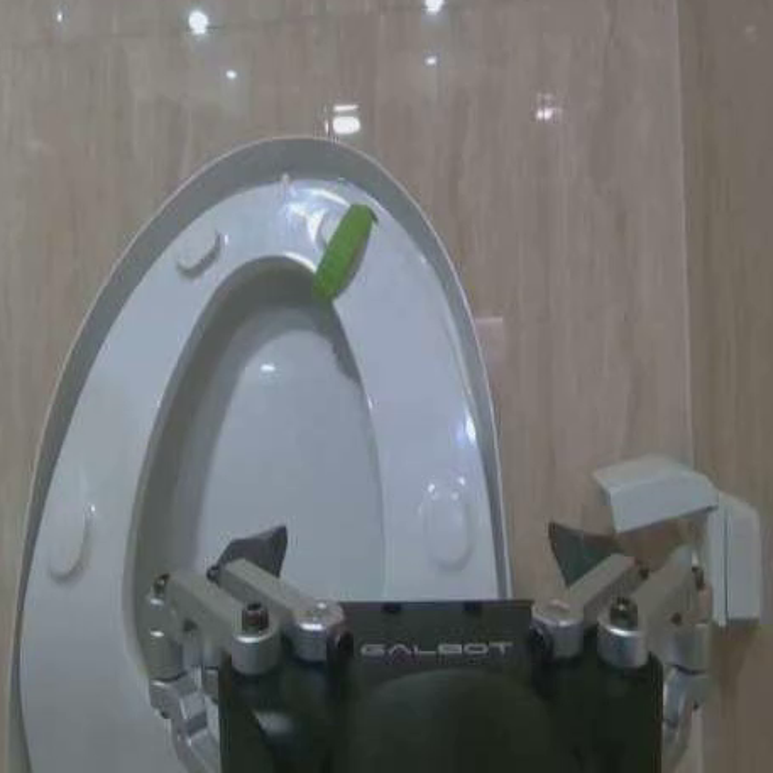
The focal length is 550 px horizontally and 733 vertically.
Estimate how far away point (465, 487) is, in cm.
39.7
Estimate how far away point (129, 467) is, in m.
0.437
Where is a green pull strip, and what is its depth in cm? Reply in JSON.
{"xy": [347, 244], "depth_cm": 45.8}
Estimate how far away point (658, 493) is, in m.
0.604
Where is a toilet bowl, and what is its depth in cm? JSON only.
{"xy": [230, 405], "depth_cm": 50.1}
